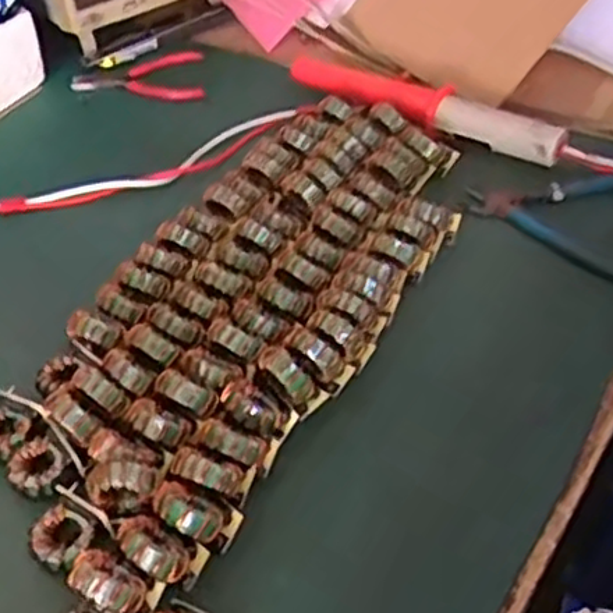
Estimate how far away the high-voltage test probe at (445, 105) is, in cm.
71.4
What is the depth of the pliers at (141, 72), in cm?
80.1
